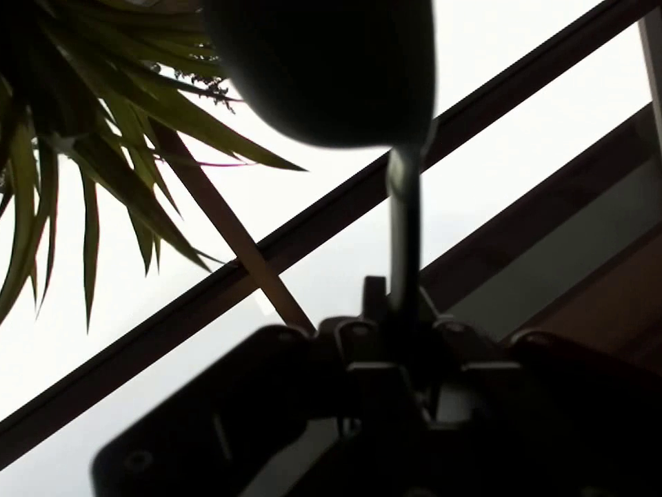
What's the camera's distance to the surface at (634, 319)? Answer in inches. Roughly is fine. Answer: ~55 inches
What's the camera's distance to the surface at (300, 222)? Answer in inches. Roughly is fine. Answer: ~43 inches
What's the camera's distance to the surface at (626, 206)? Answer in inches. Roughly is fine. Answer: ~64 inches
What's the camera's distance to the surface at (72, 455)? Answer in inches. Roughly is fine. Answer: ~46 inches
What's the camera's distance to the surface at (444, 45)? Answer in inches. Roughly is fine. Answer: ~45 inches
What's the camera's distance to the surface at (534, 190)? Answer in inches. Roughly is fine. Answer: ~100 inches
